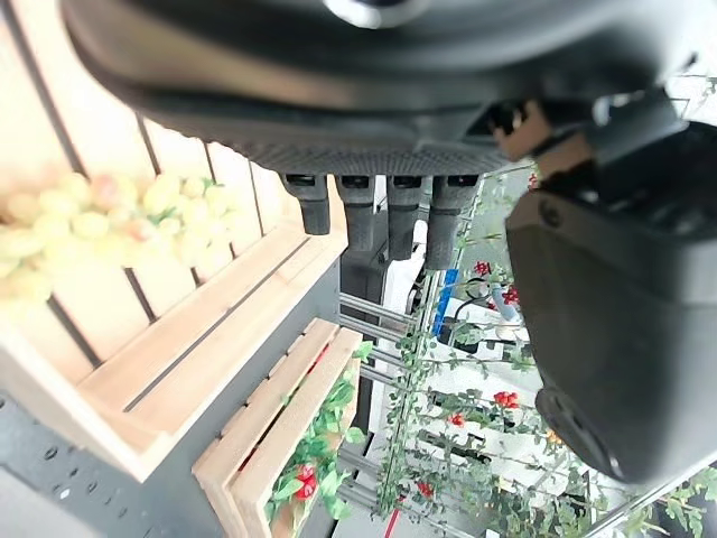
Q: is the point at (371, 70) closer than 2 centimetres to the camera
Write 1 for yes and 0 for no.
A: 0
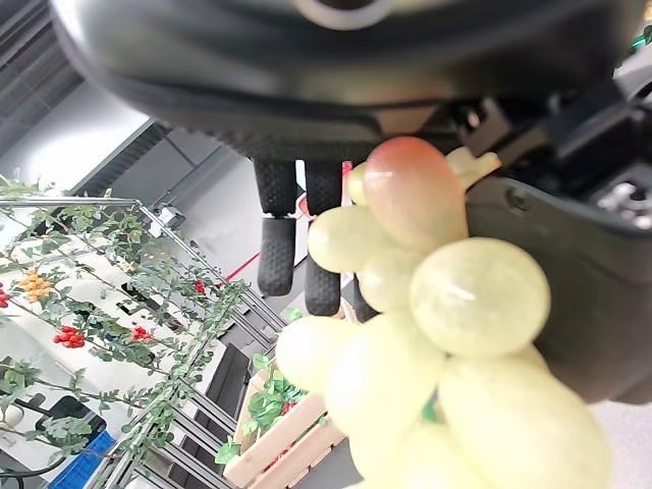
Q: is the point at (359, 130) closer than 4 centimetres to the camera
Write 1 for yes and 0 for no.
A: 0
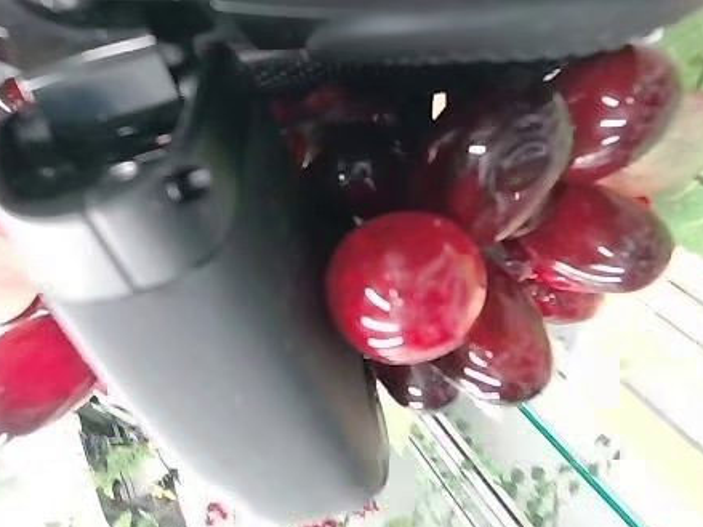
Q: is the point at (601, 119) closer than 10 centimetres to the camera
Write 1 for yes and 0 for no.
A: 1
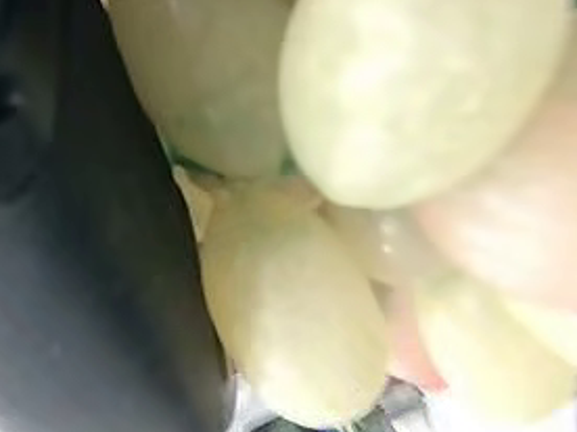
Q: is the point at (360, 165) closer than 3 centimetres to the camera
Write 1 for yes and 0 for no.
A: 0
